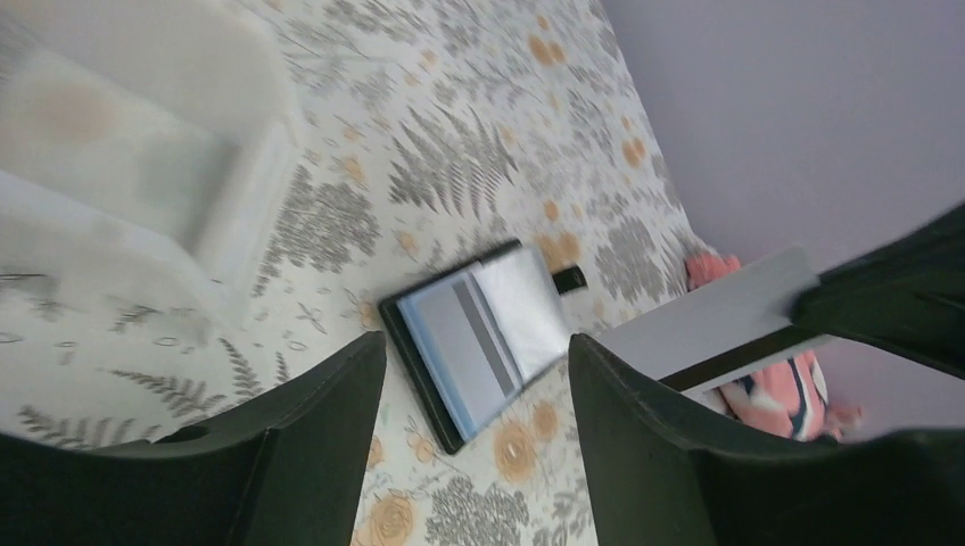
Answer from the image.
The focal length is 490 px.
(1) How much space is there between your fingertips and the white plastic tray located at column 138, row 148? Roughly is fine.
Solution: 0.20 metres
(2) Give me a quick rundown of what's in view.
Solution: A table with a white cloth printed with leaves and flowers holds a flat, black-edged rectangular item with pale blue-grey and white sections. A translucent white container is on the left, and dark gripper fingers show along the bottom. On the right there's another dark shape next to a pale flat panel, with something pink and red near the table edge.
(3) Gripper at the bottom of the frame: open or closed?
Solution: It's open, with a clear gap between the fingers.
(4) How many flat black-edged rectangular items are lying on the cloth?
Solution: Just one
